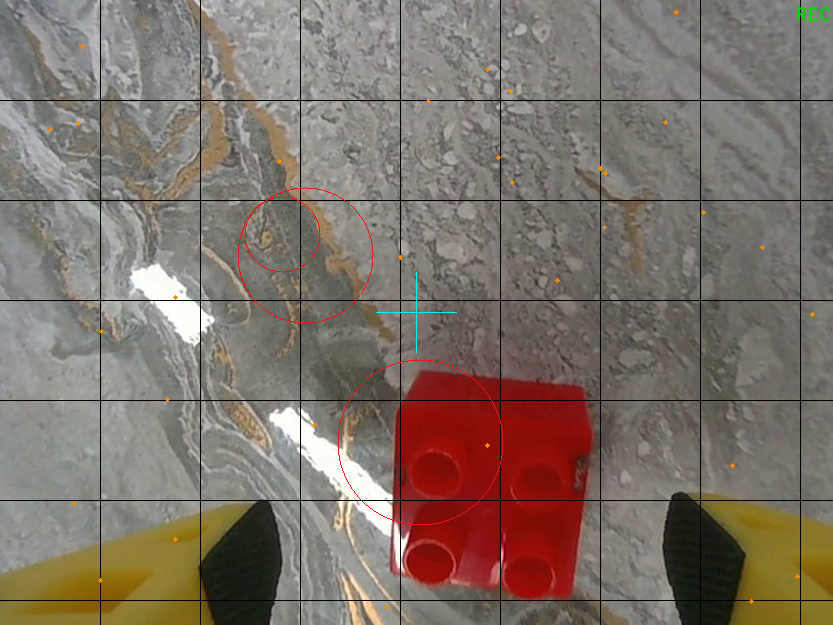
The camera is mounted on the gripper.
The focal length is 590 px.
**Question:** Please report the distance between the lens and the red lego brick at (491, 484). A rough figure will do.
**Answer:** 9cm

